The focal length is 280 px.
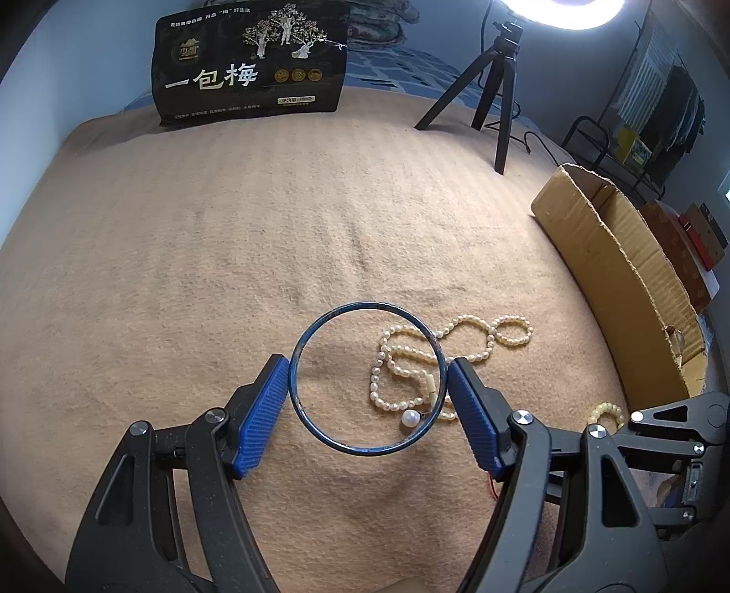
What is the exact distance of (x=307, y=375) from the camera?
12.9cm

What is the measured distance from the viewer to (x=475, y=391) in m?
0.088

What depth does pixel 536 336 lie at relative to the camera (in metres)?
0.165

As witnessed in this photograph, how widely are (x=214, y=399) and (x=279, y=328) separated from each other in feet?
0.166

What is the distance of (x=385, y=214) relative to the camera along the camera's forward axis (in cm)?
20.3

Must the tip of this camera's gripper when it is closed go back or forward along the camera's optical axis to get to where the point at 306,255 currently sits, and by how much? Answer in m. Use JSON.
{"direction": "forward", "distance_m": 0.039}

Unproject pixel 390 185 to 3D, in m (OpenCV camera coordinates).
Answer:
(0.020, -0.087, 0.226)

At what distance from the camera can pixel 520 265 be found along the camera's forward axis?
0.200 metres

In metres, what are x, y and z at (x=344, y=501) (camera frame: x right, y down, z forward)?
(-0.010, 0.095, 0.098)

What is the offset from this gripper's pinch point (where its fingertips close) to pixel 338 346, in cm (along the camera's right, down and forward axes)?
(-1.4, -0.5, 1.0)

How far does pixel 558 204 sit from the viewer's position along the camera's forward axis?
205 millimetres

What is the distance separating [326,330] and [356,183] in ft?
0.433

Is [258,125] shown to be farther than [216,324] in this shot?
Yes

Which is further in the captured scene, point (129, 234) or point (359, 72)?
point (359, 72)

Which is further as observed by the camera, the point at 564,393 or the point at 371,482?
the point at 564,393

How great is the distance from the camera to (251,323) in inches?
5.44

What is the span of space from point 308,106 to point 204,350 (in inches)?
11.89

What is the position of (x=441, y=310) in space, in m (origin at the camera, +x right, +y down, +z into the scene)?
(0.045, 0.014, 0.163)

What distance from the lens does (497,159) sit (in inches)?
11.61

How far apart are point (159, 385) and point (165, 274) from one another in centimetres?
7.0

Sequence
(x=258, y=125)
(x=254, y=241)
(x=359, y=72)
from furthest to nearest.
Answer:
(x=359, y=72) > (x=258, y=125) > (x=254, y=241)

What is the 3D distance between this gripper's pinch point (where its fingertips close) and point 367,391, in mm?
15

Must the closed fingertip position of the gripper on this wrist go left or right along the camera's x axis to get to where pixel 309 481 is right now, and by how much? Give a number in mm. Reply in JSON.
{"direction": "left", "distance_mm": 25}

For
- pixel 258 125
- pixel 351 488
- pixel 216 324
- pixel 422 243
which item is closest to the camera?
pixel 351 488

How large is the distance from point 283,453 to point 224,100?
1.122ft

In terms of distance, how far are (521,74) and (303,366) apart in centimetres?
198.6

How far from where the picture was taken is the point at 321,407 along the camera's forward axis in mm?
122
